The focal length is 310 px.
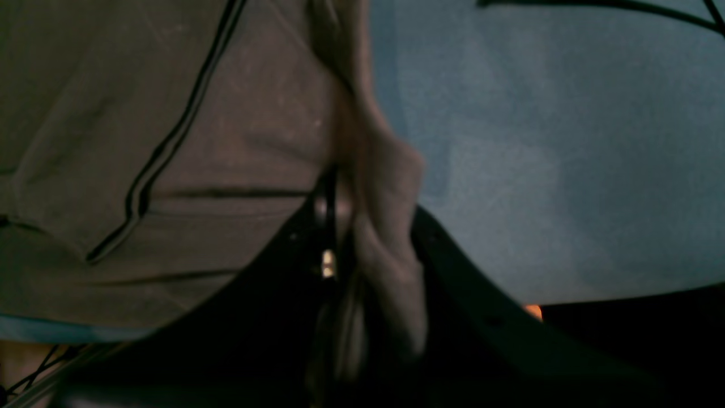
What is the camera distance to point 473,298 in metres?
0.06

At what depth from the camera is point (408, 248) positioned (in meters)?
0.09

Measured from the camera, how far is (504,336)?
0.05m

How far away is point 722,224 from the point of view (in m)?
0.12

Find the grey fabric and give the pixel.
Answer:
(197, 141)

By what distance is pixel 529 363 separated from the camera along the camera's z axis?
48 millimetres

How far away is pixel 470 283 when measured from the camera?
67mm

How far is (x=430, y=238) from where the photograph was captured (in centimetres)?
8.4

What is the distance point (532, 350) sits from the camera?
0.164ft
